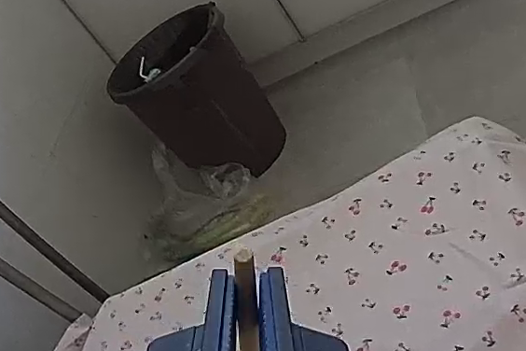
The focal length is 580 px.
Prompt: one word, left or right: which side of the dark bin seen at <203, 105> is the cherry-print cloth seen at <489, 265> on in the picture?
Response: right

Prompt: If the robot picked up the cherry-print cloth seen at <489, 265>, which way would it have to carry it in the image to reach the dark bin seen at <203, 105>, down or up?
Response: up

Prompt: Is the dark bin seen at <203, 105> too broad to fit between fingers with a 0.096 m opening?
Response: yes

